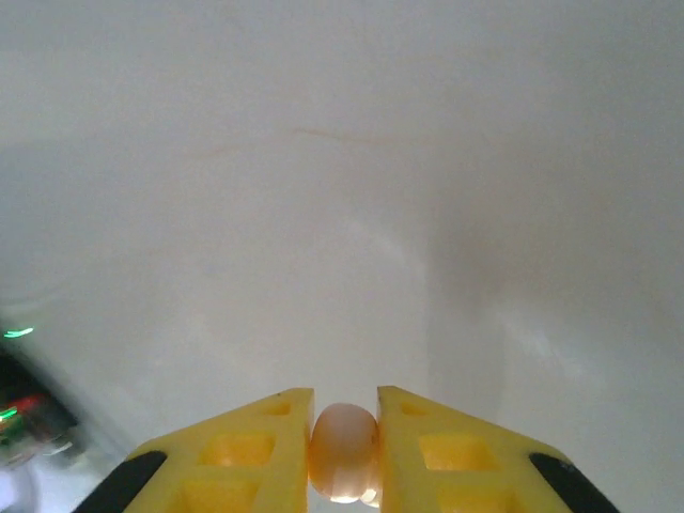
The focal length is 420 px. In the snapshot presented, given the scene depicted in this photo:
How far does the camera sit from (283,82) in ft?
0.385

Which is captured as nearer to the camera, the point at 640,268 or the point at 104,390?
the point at 640,268

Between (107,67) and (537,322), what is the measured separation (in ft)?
0.541

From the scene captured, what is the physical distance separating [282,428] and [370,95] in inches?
3.16

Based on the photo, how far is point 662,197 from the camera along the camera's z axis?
0.084 meters

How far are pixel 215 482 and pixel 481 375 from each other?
8.6 cm

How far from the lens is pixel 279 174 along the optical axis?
0.130 m

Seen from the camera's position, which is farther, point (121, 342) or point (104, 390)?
point (104, 390)

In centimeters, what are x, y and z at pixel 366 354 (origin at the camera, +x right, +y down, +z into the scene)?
(0.9, 3.3, 14.0)

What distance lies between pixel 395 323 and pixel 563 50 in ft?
0.268

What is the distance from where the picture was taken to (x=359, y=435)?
8.4 centimetres

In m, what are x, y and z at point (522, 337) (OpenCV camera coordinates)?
(0.048, 0.021, 0.111)

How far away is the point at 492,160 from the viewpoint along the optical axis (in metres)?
0.098

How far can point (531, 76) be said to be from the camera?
0.288ft

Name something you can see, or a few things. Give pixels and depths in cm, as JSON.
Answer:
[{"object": "pale pink earbud", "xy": [343, 454], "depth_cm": 8.1}, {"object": "pale tabletop", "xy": [342, 192], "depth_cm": 12.1}]

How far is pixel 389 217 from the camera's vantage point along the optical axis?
0.117 m

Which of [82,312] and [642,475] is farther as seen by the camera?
[82,312]

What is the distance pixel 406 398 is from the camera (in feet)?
0.272
